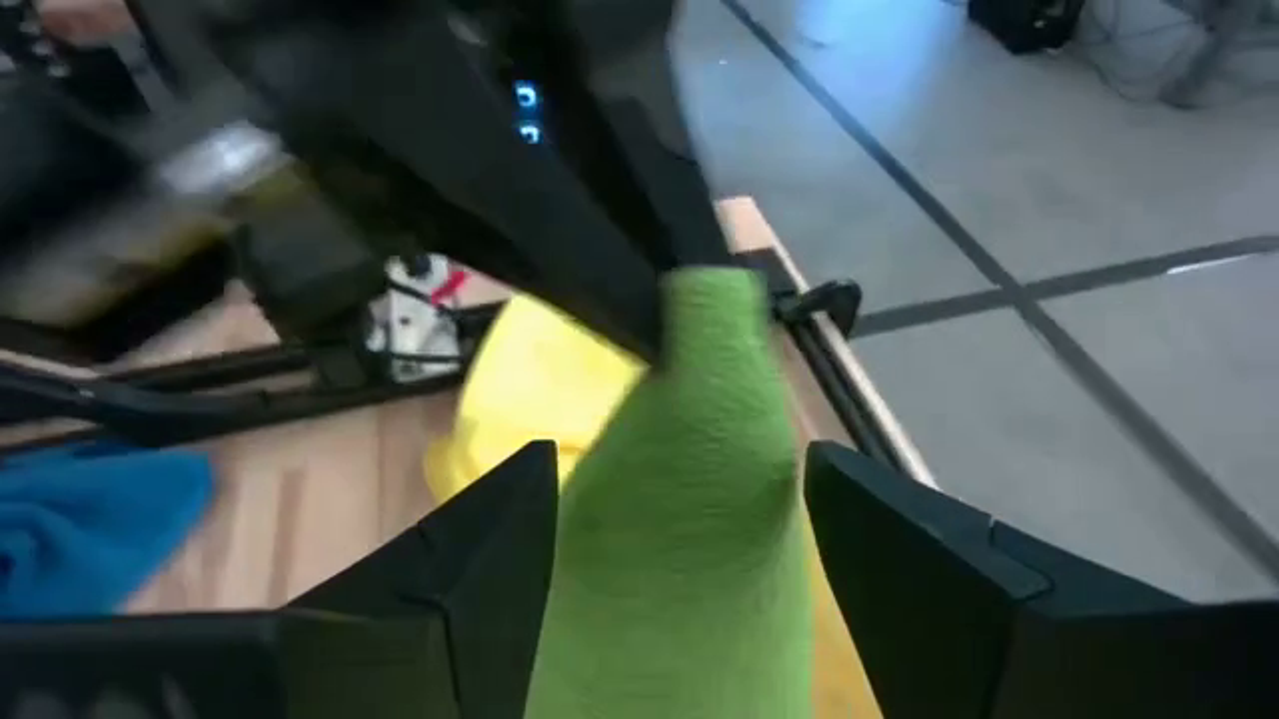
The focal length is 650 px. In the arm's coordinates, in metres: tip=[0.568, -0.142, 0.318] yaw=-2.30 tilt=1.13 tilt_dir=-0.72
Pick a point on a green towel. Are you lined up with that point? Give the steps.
Green towel: pixel (676, 628)
Where the gripper would land, going straight down: (700, 470)
Gap right in the picture: about -0.005 m
Gap up in the picture: about -0.018 m
Picture right, in the arm's axes = (cos(yaw), sin(yaw)) = (cos(-2.30), sin(-2.30)) = (-0.666, -0.746)
Picture up, in the arm's axes = (-sin(yaw), cos(yaw)) = (0.746, -0.666)
Move = gap right * picture right + gap up * picture up = -0.005 * (-0.666, -0.746) + (-0.018) * (0.746, -0.666) = (-0.010, 0.016) m
Target = tip + move = (0.568, -0.142) + (-0.010, 0.016) = (0.558, -0.126) m
Length of the move = sqrt((-0.010)^2 + 0.016^2) = 0.019 m
Lined up (within 0.02 m)? 0.019 < 0.02, so yes
